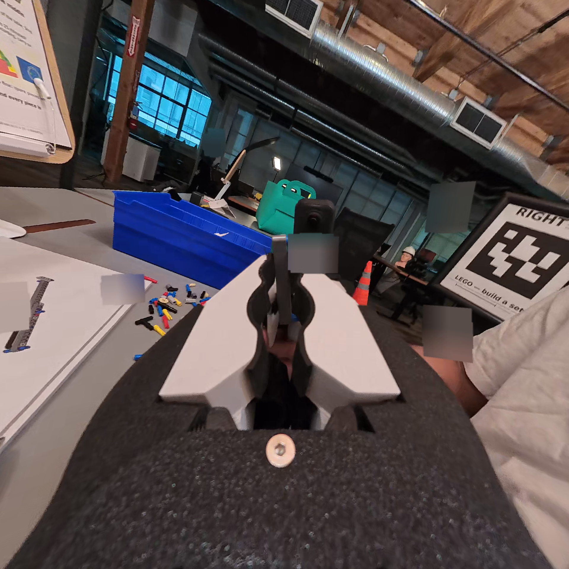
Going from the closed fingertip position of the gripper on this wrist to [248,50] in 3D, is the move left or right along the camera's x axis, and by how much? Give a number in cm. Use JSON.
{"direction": "left", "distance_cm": 66.7}

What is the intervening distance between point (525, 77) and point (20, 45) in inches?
150.76

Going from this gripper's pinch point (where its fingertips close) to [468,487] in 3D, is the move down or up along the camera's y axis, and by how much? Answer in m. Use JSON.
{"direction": "down", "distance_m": 0.055}

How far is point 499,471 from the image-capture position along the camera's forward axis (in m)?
0.26

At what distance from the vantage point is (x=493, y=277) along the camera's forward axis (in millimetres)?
610

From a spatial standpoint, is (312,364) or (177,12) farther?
(177,12)

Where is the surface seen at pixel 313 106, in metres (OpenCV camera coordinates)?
(0.597, -3.672, 4.934)

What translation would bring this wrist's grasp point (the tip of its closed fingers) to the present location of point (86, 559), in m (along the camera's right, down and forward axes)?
(-0.031, 0.057, -0.116)

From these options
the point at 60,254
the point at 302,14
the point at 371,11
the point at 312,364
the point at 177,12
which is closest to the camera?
the point at 312,364

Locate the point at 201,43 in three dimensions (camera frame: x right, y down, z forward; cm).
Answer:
(-158.6, -462.8, 458.8)

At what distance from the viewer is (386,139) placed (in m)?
5.00

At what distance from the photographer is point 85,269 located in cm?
34.1

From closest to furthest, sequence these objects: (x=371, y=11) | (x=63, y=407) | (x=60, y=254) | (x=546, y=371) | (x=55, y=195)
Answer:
(x=63, y=407), (x=546, y=371), (x=60, y=254), (x=55, y=195), (x=371, y=11)

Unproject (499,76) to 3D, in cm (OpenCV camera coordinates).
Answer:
(284.3, -274.8, 315.6)

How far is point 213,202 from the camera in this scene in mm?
1454

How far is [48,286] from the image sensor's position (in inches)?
11.13

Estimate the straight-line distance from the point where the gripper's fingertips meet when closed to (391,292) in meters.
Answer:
5.28

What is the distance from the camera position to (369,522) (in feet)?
0.13

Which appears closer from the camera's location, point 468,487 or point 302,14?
point 468,487

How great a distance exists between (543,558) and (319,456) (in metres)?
0.04

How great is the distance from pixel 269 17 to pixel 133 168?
10.928ft

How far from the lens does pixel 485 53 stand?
227.4cm

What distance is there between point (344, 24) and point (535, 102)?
254.3 cm

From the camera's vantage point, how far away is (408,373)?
7.0 centimetres

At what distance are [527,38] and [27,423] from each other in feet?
14.84

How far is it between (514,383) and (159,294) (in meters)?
0.50

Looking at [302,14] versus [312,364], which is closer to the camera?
[312,364]
